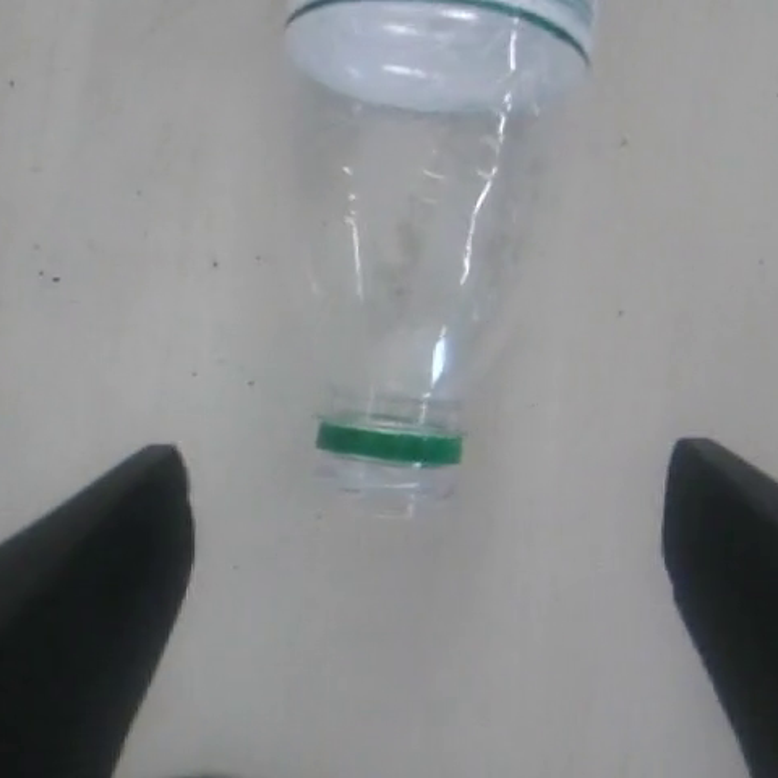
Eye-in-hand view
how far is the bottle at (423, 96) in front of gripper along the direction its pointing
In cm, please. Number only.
11.4
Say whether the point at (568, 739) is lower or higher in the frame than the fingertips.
lower
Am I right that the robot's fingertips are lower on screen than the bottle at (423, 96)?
yes
